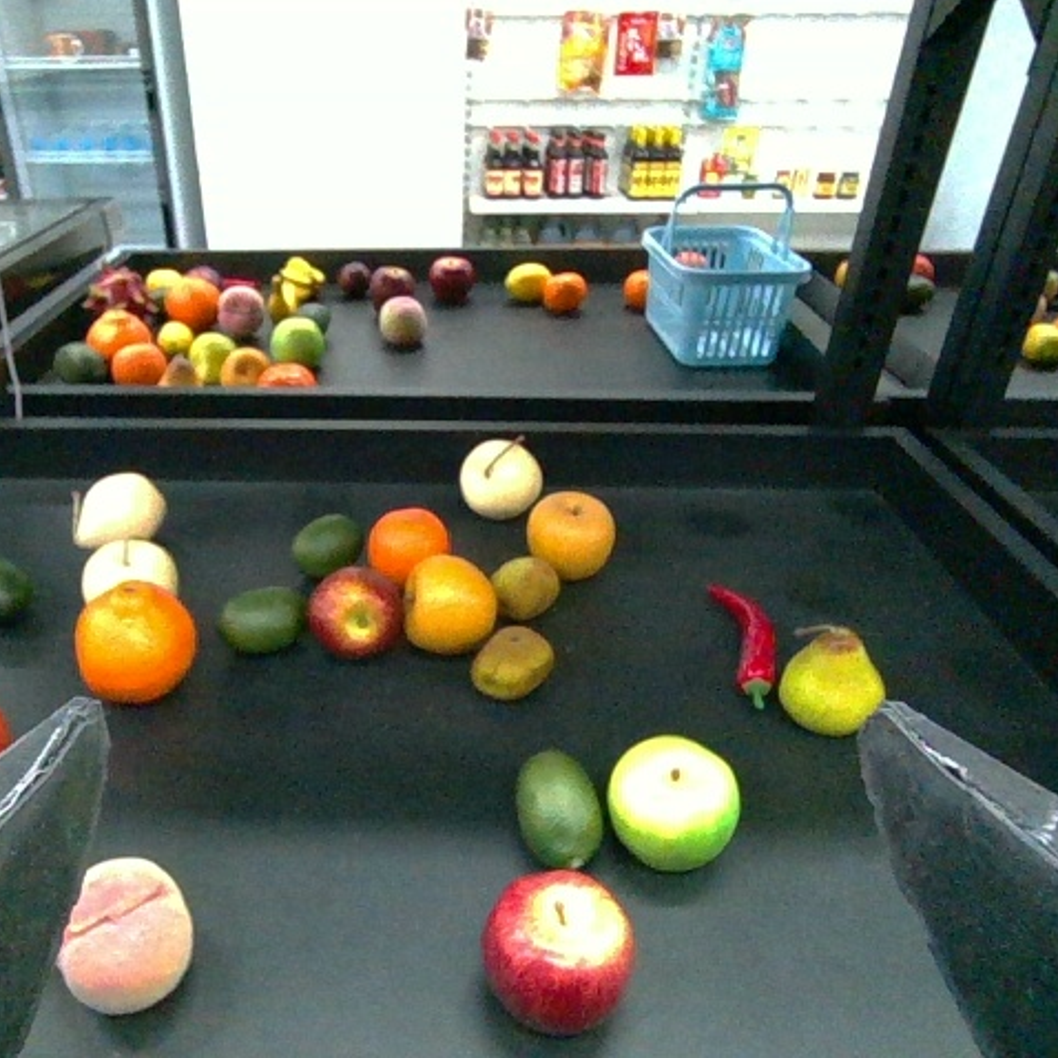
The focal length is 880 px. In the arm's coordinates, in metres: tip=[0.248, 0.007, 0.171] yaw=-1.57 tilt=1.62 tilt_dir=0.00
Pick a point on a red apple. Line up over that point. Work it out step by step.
Red apple: at (558, 952)
Spot straight below the gripper: below the image
Gap right in the image ≈ 0.062 m
Gap up in the image ≈ 0.233 m
Image right, in the arm's axes = (cos(yaw), sin(yaw)) = (cos(-1.57), sin(-1.57)) = (0.001, -1.000)
Image up, in the arm's axes = (-sin(yaw), cos(yaw)) = (1.000, 0.001)
Move = gap right × image right + gap up × image up = 0.062 × (0.001, -1.000) + 0.233 × (1.000, 0.001) = (0.233, -0.062) m
Goal = tip + move = (0.248, 0.007) + (0.233, -0.062) = (0.481, -0.055) m
Distance to move = √(0.233² + (-0.062)²) = 0.241 m
Lined up already (within 0.02 m)? 0.241 ≥ 0.02, so no
